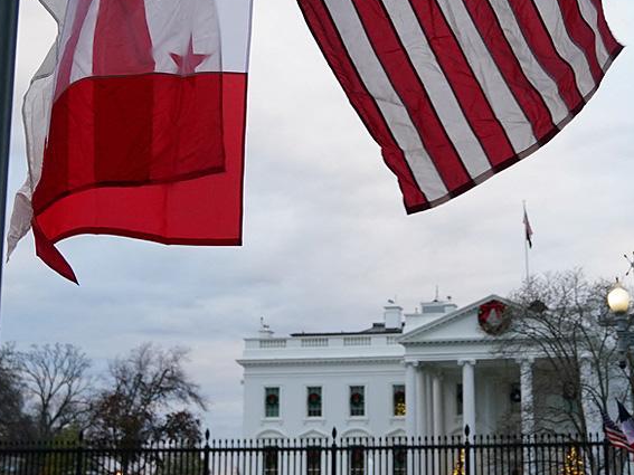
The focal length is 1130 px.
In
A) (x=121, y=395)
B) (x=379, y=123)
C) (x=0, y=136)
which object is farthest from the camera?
(x=121, y=395)

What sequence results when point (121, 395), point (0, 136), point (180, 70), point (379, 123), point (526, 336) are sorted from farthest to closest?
point (121, 395) → point (526, 336) → point (379, 123) → point (180, 70) → point (0, 136)

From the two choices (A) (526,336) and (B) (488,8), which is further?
(A) (526,336)

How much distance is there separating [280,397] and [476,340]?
642 inches

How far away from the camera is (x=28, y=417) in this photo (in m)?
79.8

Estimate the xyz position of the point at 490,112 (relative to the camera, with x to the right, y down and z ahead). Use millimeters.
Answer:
(826, -599, 5327)

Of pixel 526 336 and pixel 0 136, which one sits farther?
pixel 526 336

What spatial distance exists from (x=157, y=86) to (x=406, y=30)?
172 centimetres

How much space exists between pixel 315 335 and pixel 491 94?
72341 millimetres

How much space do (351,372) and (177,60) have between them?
71996mm

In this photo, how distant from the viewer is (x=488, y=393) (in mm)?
71077

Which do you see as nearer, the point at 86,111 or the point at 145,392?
the point at 86,111

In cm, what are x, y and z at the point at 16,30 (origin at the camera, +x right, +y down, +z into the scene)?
(-69, -48, 275)

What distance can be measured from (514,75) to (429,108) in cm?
49

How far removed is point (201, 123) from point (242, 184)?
11.0 inches

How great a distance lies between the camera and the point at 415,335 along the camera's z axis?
220 feet

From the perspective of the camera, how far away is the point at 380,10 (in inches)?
202

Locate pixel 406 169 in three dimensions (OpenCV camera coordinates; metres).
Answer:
(0.42, -0.32, 5.34)

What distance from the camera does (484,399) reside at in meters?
71.0

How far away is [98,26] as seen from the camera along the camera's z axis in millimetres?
3878

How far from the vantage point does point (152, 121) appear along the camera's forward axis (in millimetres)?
3836

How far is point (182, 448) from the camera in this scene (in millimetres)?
18430

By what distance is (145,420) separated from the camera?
70.7 m
